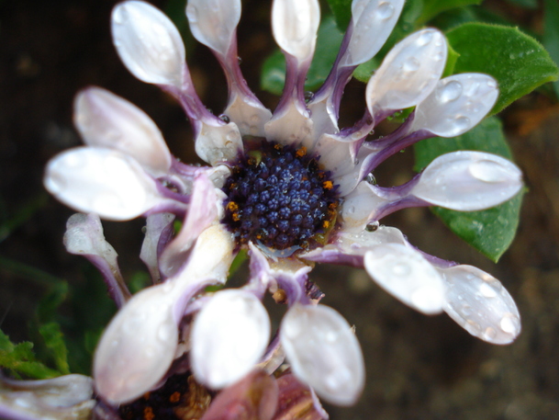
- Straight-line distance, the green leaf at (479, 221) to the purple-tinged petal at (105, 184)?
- Roughly 48 millimetres in a straight line.
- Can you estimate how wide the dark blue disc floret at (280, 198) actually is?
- Best guess: 14 millimetres.
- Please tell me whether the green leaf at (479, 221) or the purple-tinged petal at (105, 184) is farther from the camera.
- The green leaf, by depth.
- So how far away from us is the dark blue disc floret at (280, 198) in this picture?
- I'd estimate 99 millimetres.
